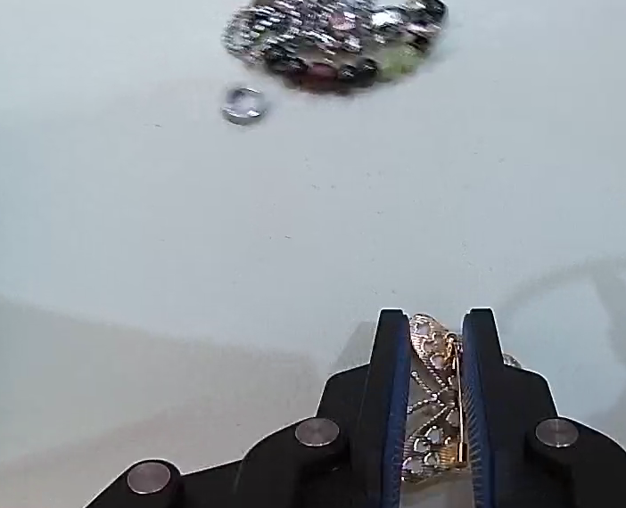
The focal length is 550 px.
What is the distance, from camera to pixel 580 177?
0.499ft

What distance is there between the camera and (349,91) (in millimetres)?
160

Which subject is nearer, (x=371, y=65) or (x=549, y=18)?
(x=371, y=65)

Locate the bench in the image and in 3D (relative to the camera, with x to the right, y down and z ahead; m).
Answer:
(339,208), at (0.007, -0.012, 0.144)

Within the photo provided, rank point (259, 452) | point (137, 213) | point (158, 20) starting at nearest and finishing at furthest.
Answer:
1. point (259, 452)
2. point (137, 213)
3. point (158, 20)

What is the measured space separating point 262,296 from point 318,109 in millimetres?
59

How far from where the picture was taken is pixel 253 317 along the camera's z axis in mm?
131

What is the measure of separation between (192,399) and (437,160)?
0.093 m

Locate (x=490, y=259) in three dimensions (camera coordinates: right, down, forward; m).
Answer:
(0.046, 0.002, 0.140)

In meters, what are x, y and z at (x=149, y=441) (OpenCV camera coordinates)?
(-0.038, 0.043, 0.117)

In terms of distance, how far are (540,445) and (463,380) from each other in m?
0.039

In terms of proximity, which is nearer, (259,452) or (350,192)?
(259,452)

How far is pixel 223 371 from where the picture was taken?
0.410ft

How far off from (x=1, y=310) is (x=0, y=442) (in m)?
0.033

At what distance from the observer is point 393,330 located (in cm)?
10.9

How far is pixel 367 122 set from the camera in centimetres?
15.6

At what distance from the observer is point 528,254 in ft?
0.463

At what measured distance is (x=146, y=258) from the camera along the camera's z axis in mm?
135

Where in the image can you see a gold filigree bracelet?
[434,390]
